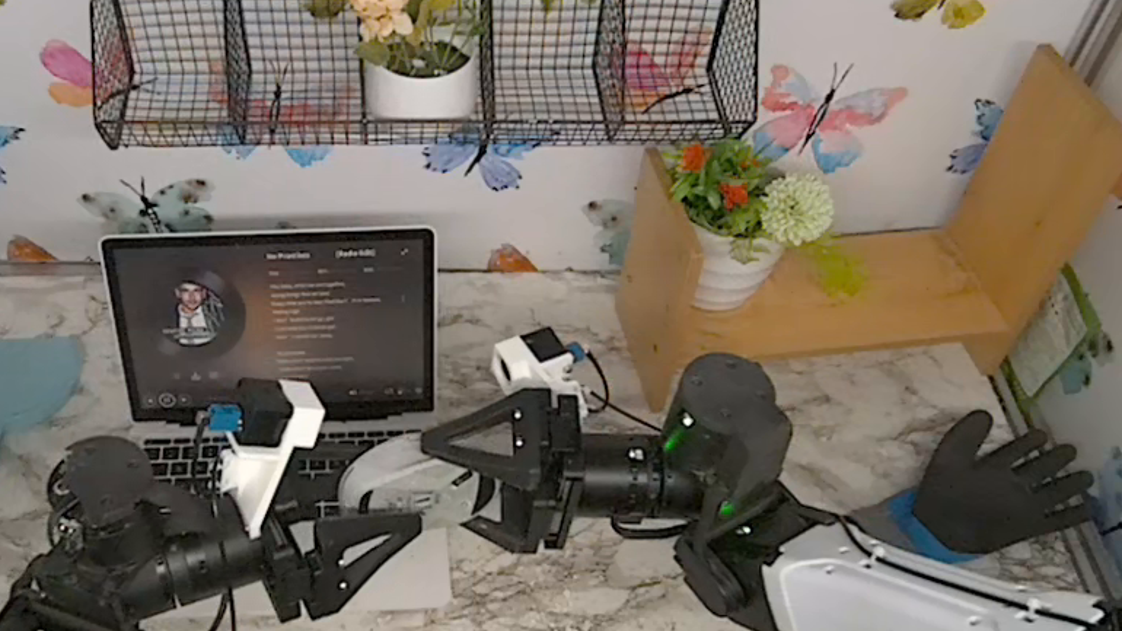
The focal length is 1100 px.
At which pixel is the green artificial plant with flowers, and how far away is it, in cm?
(732, 187), 97.6 cm
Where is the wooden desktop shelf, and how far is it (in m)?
(813, 302), 1.094 m
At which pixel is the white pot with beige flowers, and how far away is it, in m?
(413, 3), 0.849 m
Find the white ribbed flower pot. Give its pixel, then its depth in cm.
(720, 284), 105.5 cm
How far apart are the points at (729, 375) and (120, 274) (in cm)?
57.1
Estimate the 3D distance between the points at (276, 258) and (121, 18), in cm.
25.6
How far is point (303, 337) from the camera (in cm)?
103.7
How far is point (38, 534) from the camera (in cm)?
57.2
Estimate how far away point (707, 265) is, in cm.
100.7
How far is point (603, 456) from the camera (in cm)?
71.0
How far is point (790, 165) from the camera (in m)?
1.154
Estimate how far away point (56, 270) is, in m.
1.272
